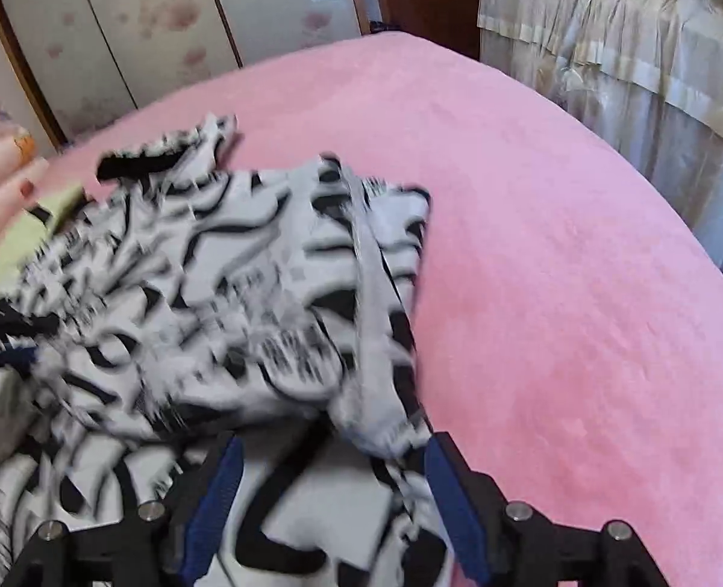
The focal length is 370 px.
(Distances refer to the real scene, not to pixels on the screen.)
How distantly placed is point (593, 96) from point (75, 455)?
126.7 cm

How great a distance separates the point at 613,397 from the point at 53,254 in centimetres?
62.6

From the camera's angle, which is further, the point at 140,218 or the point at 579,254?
the point at 140,218

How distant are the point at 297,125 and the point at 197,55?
181.0 cm

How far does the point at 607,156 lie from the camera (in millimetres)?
342

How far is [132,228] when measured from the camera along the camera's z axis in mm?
400

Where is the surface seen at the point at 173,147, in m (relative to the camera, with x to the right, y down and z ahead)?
(-0.293, -0.244, 0.505)

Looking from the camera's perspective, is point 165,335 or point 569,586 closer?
point 569,586

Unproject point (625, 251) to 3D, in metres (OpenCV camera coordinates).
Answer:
(0.209, -0.040, 0.236)

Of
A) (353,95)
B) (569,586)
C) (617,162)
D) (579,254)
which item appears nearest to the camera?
(569,586)

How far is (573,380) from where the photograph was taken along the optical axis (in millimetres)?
180

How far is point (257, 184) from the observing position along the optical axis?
385 millimetres

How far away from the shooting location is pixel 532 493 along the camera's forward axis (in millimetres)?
146

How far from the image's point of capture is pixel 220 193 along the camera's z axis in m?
0.389

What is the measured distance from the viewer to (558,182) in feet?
1.016

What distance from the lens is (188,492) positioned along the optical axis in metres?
0.075

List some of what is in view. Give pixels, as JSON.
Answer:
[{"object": "draped cabinet", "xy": [634, 66]}]

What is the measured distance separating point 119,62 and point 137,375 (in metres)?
2.347
